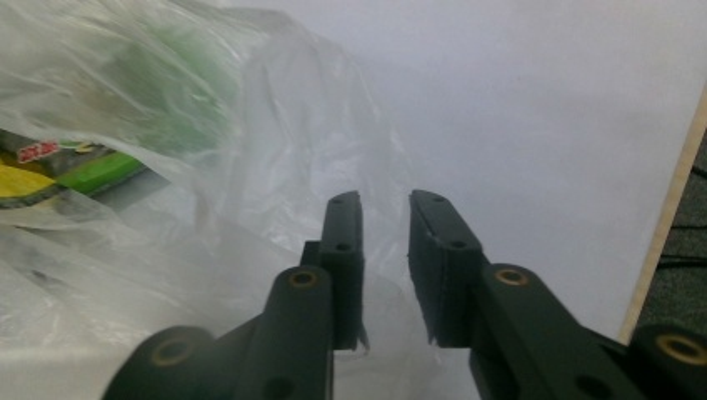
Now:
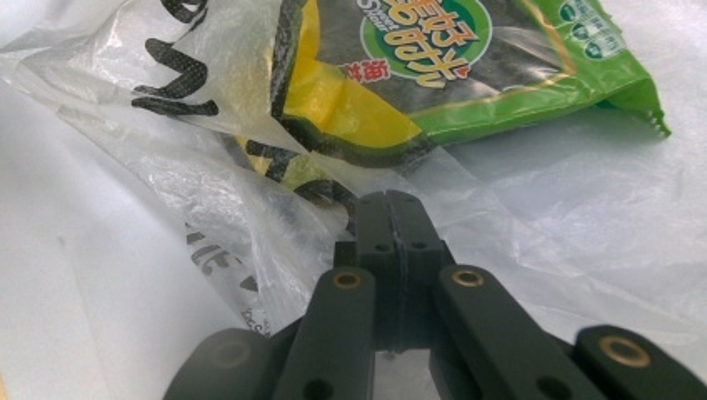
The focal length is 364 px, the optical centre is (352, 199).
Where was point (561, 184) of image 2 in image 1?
[168, 195]
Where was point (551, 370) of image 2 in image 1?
on the gripper
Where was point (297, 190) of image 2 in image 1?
out of view
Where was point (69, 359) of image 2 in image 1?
out of view
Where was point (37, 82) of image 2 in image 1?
out of view
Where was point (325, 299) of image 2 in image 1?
on the gripper
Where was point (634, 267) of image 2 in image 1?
[197, 237]
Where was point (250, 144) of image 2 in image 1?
out of view
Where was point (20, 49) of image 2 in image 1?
out of view
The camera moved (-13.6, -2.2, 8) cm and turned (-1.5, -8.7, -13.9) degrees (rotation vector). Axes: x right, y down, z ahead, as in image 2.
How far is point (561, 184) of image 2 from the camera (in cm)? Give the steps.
Match in image 1: (168, 195)
Lens distortion: small
Without the rotation = (168, 195) rotated by (1.5, 8.7, 13.9) degrees = (239, 151)
Parallax in x = 239 - 561 = -322 px
Pixels from centre = 239 - 352 = -113 px
Depth = (focal length * move right - pixels from centre * move ahead) / parallax = (364 * (-13.6) - (-113) * 8) / (-322) = (-4950.4 - (-904)) / (-322) = -4046.4 / (-322) = 12.6 cm
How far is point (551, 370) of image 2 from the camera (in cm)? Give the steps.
Match in image 1: it moves with the camera, so can't triangulate
Estimated depth: about 4.7 cm
